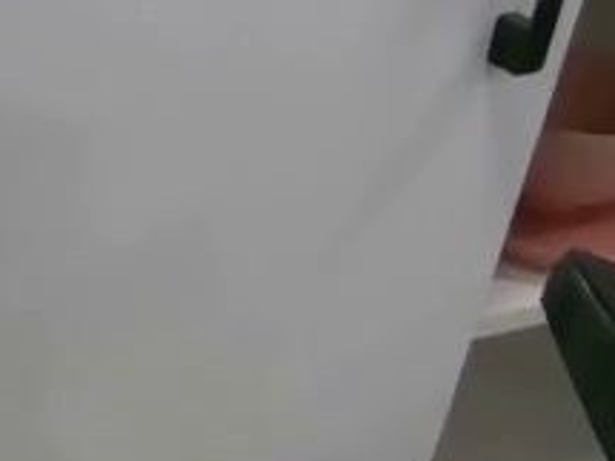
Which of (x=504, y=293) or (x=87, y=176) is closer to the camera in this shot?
(x=87, y=176)

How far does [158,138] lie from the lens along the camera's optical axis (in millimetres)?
351

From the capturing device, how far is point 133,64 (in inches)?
13.02

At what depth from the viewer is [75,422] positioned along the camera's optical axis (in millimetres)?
406

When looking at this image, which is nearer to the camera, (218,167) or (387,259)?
(218,167)

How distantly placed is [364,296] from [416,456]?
14.4 cm

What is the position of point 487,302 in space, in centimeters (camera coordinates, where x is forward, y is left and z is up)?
(55.3, -9.8, -4.1)

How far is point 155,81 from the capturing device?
338 mm

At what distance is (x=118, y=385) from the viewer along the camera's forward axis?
0.407 metres

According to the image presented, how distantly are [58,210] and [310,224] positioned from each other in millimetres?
114

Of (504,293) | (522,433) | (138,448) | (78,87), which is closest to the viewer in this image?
(78,87)

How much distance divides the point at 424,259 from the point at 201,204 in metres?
0.128

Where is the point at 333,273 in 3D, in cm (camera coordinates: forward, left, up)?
(43.5, -1.1, -2.0)

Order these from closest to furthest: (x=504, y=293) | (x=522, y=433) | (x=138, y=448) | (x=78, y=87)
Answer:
(x=78, y=87) < (x=138, y=448) < (x=504, y=293) < (x=522, y=433)

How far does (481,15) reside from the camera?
1.297 feet

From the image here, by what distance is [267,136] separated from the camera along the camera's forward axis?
0.375 m

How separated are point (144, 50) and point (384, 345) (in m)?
0.214

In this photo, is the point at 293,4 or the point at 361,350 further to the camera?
the point at 361,350

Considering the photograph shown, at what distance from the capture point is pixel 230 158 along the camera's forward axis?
0.372m

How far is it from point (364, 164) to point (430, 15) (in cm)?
6.3

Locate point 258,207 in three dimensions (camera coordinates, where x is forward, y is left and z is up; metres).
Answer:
(0.392, 0.020, 0.009)

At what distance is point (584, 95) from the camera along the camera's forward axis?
26.90 inches
